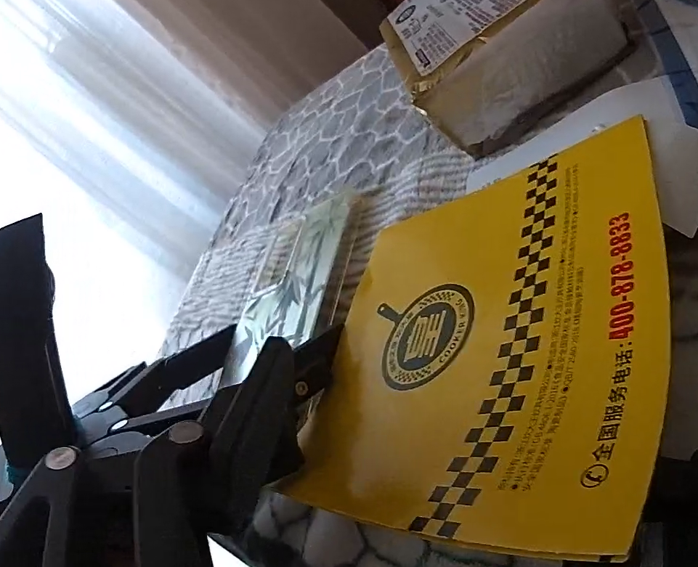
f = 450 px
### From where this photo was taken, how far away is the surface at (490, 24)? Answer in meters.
Roughly 0.141 meters.

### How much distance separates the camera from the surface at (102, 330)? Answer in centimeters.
Roughly 60.3 centimeters.

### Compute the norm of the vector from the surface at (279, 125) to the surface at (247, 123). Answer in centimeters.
Roughly 8.1 centimeters.

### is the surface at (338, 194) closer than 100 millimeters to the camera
No.

